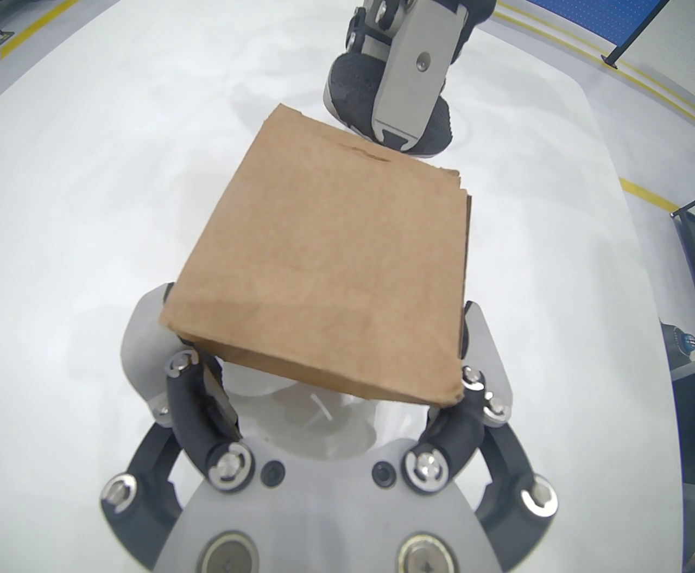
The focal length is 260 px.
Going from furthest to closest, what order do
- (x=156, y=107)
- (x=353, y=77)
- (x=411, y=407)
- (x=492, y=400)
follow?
(x=156, y=107), (x=411, y=407), (x=353, y=77), (x=492, y=400)

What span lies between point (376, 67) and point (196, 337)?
0.457ft

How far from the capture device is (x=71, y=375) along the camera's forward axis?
0.377 ft

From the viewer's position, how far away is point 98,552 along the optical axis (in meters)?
0.092

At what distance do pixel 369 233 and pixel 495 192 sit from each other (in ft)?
0.647

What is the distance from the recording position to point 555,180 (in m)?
0.247

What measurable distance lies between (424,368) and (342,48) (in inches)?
12.97

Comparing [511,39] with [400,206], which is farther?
[511,39]

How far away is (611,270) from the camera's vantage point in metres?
0.216

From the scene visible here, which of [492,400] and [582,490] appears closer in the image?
[492,400]

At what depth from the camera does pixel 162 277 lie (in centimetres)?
14.0

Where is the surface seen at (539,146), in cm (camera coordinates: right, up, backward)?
(22.2, 15.4, -26.4)

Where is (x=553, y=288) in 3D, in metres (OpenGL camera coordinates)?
(0.170, 0.002, -0.194)

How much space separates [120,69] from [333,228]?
0.854 feet

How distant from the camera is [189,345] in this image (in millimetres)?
80

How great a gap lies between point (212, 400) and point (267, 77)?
26.3 centimetres

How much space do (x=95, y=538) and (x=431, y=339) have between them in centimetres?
15.6

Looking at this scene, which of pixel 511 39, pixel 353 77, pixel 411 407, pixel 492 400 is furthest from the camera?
pixel 511 39

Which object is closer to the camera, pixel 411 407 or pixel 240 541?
pixel 240 541

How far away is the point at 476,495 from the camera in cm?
13.1

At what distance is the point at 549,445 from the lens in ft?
0.483

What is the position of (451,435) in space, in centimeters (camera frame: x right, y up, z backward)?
(3.1, -3.7, -6.6)

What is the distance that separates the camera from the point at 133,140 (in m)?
0.170
